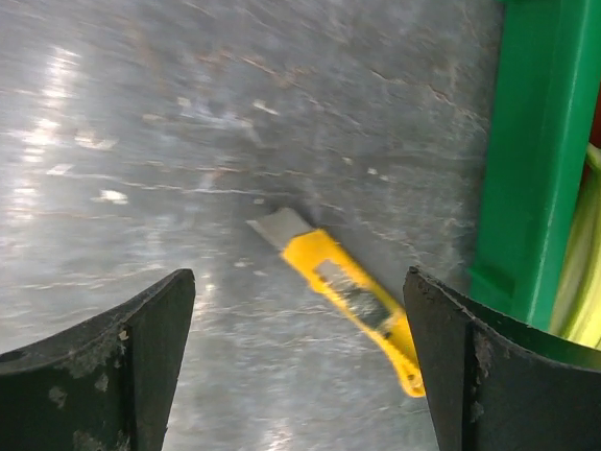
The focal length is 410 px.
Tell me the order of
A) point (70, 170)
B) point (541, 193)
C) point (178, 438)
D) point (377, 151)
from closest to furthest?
point (541, 193)
point (70, 170)
point (377, 151)
point (178, 438)

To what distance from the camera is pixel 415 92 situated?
7.30 inches

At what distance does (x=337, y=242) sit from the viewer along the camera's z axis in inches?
7.80

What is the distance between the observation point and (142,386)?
101 mm

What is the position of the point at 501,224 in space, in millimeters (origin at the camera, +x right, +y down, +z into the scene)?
(93, 0, 186)

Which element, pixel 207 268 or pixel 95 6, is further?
pixel 207 268

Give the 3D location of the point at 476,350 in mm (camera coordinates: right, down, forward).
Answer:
(39, 28, 89)

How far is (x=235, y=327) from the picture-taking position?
0.684 ft

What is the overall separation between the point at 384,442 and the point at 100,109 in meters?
0.245

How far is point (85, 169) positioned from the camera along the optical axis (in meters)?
0.171

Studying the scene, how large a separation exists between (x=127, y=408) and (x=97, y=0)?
0.145 metres

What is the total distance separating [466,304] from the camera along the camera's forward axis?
0.349 feet

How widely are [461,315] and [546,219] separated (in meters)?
0.074

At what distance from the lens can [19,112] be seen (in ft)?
0.526

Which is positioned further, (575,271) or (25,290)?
(25,290)

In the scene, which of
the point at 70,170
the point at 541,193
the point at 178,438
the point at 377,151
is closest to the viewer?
the point at 541,193

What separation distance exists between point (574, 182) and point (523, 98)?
44 millimetres

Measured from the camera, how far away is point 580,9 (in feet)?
0.412

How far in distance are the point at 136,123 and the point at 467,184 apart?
0.159 meters

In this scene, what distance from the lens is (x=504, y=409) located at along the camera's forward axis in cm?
7.7

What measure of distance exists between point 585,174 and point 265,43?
132 mm

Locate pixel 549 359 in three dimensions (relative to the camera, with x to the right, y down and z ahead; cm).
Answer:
(4.3, 2.3, 6.9)

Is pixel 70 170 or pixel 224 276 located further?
pixel 224 276
